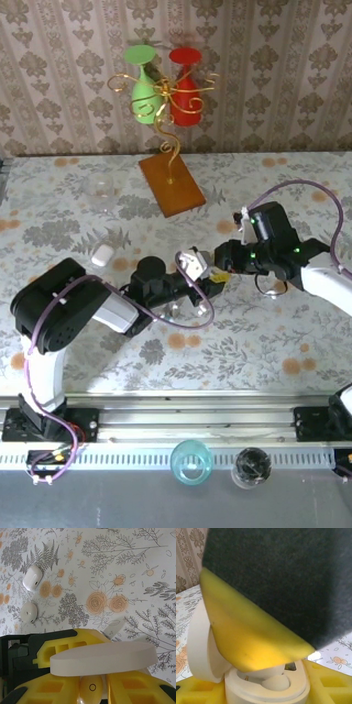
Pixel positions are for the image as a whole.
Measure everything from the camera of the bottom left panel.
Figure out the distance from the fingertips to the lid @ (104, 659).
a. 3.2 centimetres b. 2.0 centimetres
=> a.
